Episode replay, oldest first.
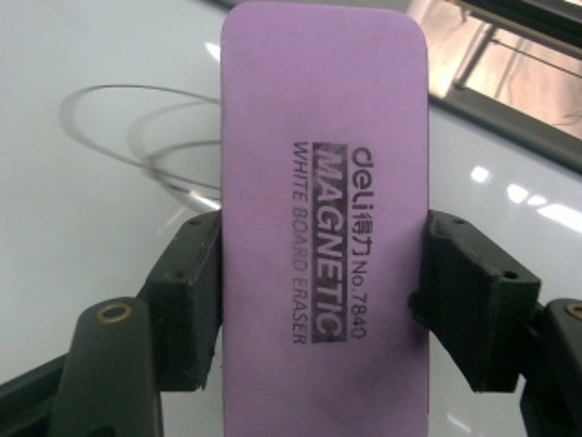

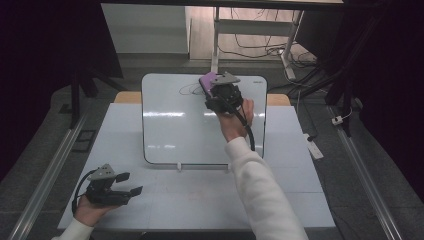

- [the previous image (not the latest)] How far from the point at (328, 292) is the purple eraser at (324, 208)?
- 2.0 cm.
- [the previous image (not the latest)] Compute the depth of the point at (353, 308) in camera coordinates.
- 9.4 cm.
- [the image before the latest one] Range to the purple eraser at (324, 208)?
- 9.3 cm.
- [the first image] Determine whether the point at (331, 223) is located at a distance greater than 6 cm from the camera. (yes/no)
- Yes.
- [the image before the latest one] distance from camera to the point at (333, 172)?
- 9.3 cm.
